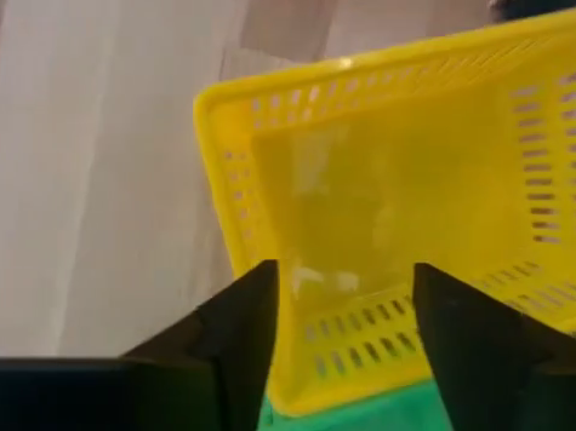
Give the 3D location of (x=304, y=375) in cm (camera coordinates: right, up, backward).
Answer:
(0.6, -5.9, -14.3)

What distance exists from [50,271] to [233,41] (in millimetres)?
134

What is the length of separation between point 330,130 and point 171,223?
8.5cm

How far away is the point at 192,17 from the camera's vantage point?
178 millimetres

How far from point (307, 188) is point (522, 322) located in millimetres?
120

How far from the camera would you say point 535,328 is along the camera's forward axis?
65 millimetres

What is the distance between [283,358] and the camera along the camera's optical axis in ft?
0.452

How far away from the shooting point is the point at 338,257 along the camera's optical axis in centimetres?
18.3

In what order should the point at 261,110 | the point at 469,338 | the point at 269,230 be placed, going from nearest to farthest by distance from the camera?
1. the point at 469,338
2. the point at 261,110
3. the point at 269,230

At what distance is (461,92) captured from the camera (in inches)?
7.28

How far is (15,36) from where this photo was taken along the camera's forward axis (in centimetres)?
17.4

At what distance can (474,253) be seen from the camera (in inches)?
7.55

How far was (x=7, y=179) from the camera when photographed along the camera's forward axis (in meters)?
0.179

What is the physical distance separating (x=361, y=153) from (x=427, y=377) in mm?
98

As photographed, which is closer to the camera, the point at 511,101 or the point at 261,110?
the point at 261,110

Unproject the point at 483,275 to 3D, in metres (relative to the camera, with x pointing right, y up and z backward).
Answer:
(0.098, -0.030, -0.190)

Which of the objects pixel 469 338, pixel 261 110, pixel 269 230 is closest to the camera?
pixel 469 338

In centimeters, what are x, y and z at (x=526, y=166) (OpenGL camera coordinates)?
(12.0, 2.5, -18.8)

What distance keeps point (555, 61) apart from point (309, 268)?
139 mm

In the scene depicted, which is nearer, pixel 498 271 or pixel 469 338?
pixel 469 338

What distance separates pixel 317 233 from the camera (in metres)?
0.180
